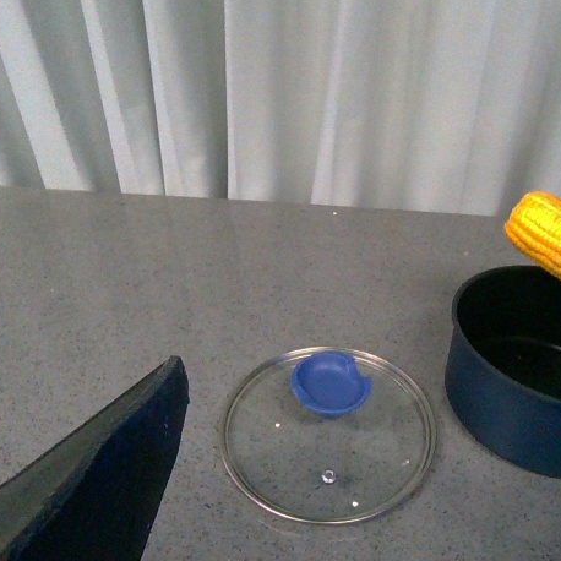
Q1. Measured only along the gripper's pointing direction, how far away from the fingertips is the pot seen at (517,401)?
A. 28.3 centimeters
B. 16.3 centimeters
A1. B.

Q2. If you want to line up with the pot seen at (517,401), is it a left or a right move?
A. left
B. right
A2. B.

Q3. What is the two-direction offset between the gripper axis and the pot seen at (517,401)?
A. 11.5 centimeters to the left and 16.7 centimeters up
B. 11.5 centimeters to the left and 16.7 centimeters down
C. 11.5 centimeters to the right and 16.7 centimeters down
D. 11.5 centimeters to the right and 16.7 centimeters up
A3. C.

